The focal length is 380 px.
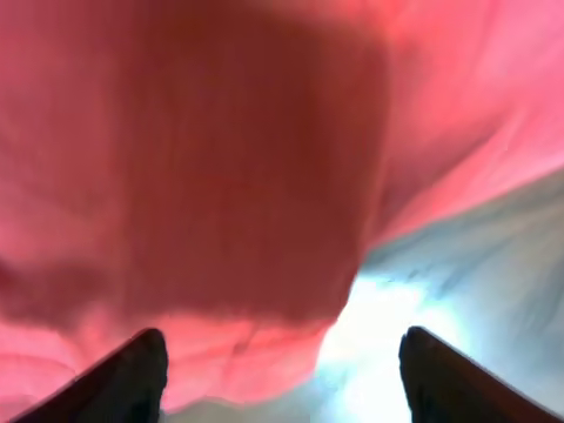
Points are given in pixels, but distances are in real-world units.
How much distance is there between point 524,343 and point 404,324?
0.143ft

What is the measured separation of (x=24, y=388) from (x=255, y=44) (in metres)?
0.158

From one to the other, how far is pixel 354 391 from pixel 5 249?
5.48 inches

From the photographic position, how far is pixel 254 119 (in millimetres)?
125

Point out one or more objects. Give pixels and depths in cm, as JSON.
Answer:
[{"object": "shirt", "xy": [199, 176], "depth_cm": 12.9}]

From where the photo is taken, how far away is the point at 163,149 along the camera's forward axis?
0.421ft

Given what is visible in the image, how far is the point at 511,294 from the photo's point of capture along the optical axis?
13.3cm

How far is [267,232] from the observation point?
0.432 feet

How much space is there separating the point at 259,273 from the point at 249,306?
0.041 ft

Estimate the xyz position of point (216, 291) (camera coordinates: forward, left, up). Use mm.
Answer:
(135, 23, -29)

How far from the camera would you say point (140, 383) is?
7.8 centimetres

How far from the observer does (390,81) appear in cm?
12.2

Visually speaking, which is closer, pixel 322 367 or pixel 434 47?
pixel 434 47

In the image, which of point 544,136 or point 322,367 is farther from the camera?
point 322,367

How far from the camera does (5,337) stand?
146mm

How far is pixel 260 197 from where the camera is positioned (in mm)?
130

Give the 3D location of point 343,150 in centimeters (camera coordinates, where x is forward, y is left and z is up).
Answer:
(12.6, -2.0, 2.0)
